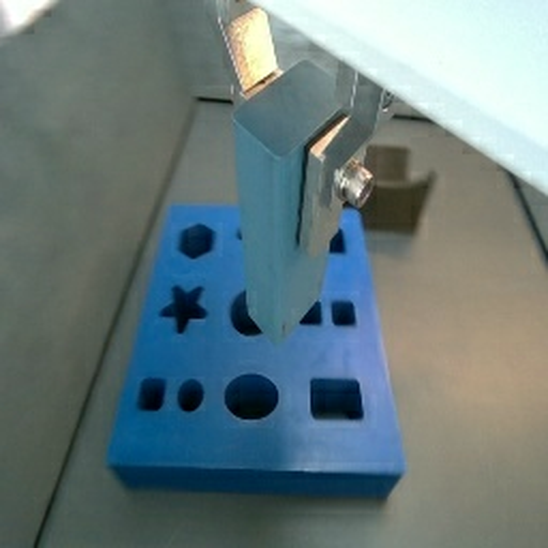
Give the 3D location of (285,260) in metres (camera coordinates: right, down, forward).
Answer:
(0.008, -0.005, 0.151)

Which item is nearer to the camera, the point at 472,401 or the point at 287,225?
the point at 287,225

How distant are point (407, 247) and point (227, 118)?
0.35 meters

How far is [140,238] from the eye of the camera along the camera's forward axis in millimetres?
437

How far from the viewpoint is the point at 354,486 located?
26.9 cm

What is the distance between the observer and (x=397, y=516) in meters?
0.28

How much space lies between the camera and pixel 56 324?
31.7 centimetres

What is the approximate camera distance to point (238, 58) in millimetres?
124

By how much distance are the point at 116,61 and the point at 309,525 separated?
499 millimetres

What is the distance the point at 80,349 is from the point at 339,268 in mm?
269

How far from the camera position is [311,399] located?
0.31 meters

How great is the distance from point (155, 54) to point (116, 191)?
243 mm

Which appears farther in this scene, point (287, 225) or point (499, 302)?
point (499, 302)

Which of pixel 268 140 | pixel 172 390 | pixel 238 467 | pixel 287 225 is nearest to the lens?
pixel 268 140

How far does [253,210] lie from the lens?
0.14 meters

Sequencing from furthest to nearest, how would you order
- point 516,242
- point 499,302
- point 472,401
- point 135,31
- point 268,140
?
point 135,31 > point 516,242 > point 499,302 > point 472,401 > point 268,140

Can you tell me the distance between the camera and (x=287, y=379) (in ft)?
0.94

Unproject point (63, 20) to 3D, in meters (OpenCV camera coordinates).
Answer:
(-0.250, -0.235, 0.406)

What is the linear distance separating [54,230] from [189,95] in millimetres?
371

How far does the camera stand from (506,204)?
48.3 centimetres

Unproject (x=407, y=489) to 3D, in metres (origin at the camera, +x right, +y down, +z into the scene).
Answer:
(0.122, 0.140, 0.290)

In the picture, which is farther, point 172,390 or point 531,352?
point 531,352
